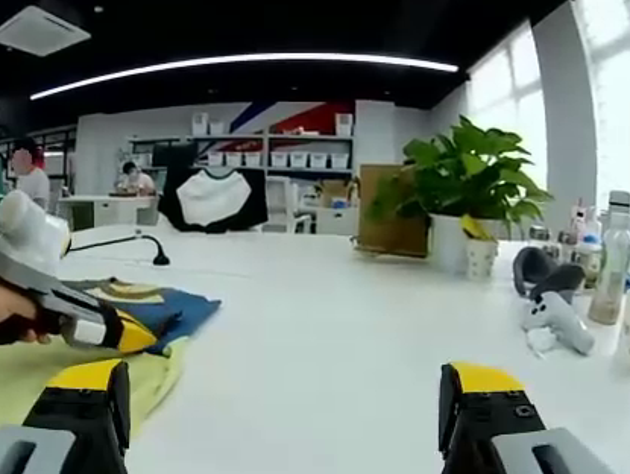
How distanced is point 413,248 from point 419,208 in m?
0.160

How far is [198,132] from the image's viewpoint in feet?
16.508

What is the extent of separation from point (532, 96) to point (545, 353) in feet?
9.958

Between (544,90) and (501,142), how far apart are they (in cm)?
244.5

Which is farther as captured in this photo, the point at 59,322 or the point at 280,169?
the point at 280,169

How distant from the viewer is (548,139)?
2.093m

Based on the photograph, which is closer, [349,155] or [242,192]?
[242,192]

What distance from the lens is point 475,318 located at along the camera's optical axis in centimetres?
42.2

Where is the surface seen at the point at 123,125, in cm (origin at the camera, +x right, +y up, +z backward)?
(-346.5, 203.4, -484.4)

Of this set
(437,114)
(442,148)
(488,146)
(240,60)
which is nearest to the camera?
(488,146)

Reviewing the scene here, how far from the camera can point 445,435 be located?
83 millimetres

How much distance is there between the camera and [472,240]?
2.038 feet

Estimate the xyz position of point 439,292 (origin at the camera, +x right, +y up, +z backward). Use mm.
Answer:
(228, -102, -549)

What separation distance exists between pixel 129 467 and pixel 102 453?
13.8cm

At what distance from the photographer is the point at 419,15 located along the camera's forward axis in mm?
2547

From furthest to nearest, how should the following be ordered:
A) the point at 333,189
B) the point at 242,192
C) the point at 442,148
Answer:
the point at 333,189, the point at 242,192, the point at 442,148

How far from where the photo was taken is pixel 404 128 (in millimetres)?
5123

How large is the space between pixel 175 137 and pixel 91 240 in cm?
485.3

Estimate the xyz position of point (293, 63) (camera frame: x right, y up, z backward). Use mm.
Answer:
(-265, 2515, -4156)

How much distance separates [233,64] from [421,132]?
3.286 metres

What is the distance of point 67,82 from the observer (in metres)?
3.411

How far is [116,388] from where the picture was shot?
0.085m

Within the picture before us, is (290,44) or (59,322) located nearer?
(59,322)
